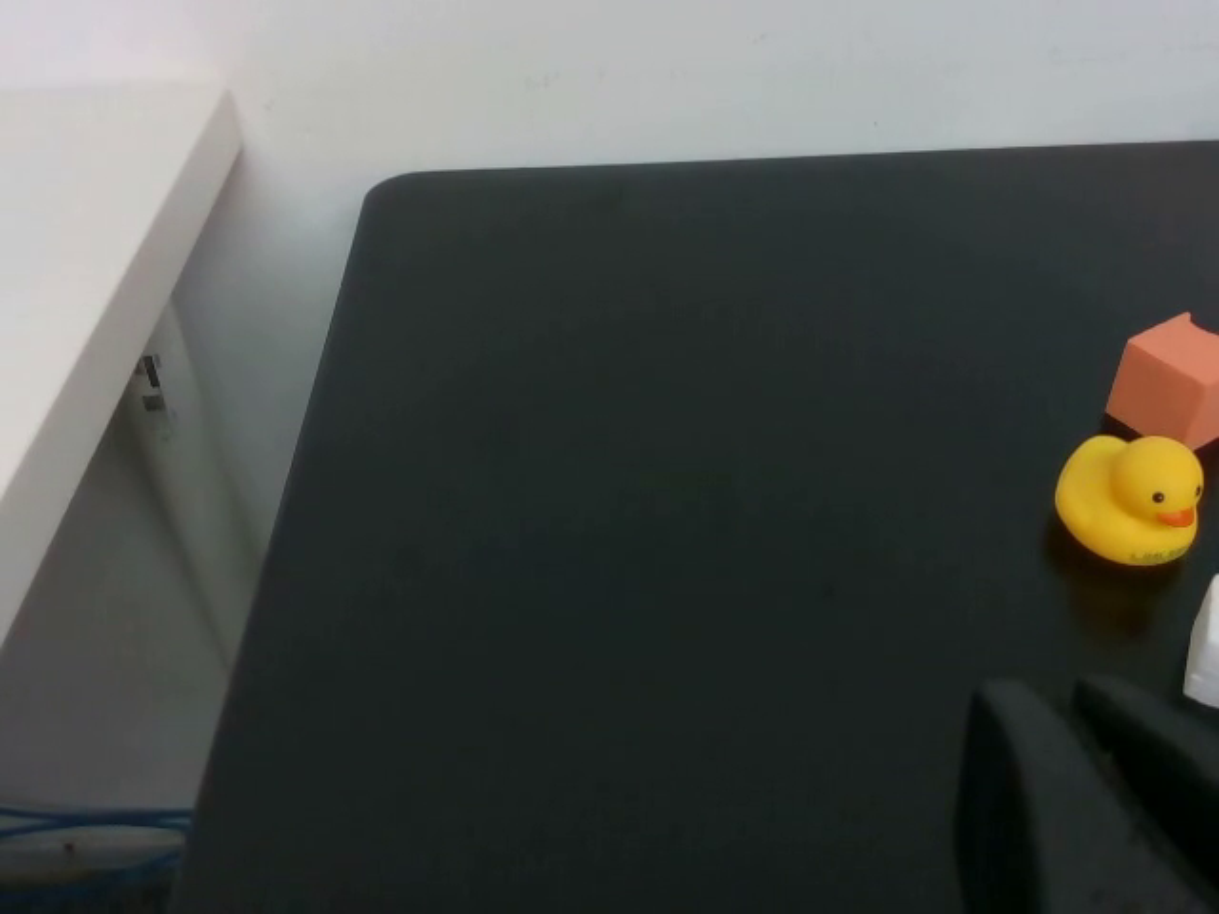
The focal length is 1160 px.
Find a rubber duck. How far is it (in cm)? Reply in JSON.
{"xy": [1130, 501], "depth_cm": 40.7}
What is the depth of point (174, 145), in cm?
60.5
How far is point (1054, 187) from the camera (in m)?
0.641
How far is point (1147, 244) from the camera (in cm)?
59.2
